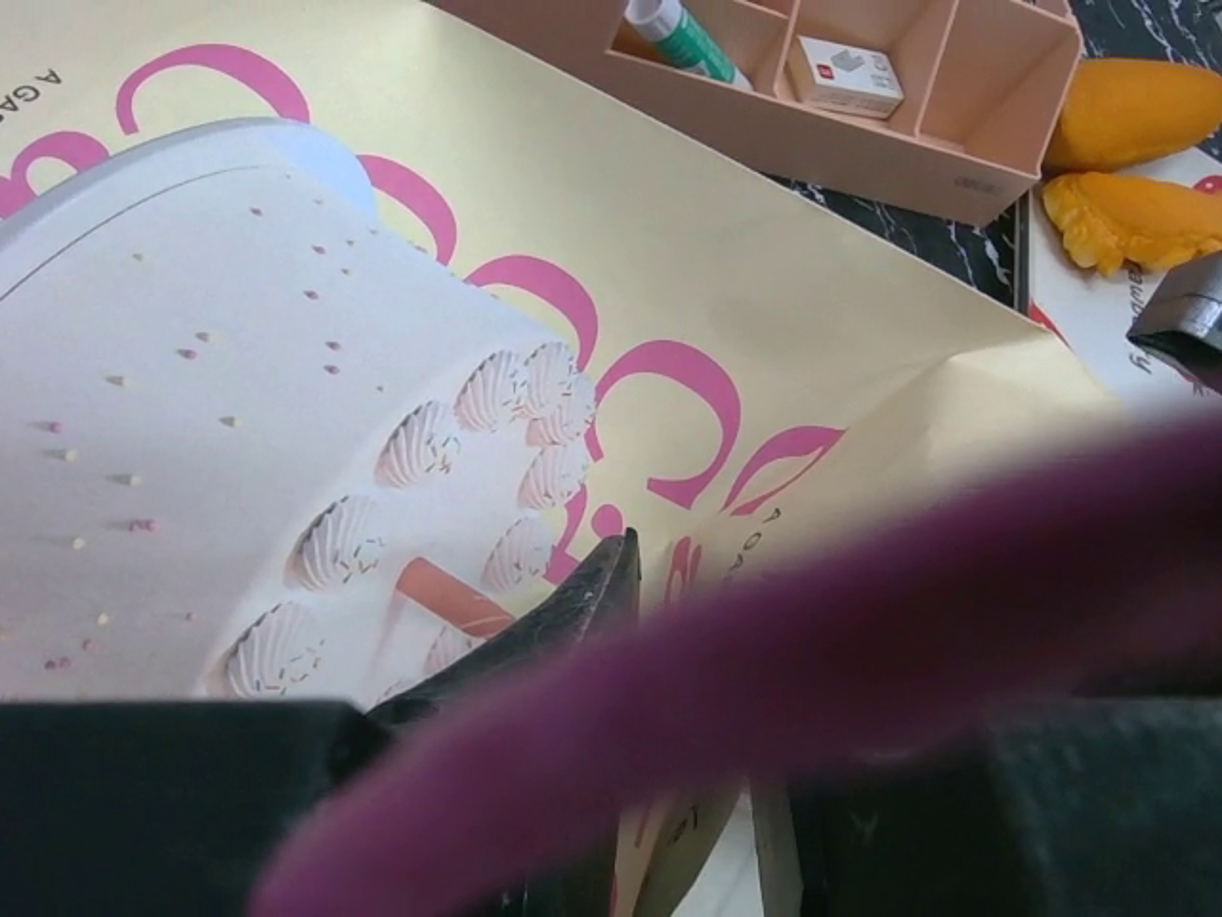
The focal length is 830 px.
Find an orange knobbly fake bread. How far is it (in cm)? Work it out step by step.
Pixel: (1146, 106)
Opposite edges: (1136, 60), (1136, 163)
Apparent span = 163 - 60 = 103 px
Real span ≈ 6.1 cm
Distance = focal length * real span / apparent span = 830 * 6.1 / 103 = 49.2 cm
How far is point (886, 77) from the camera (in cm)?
41.0
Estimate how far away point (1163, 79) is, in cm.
50.6
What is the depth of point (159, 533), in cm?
12.3
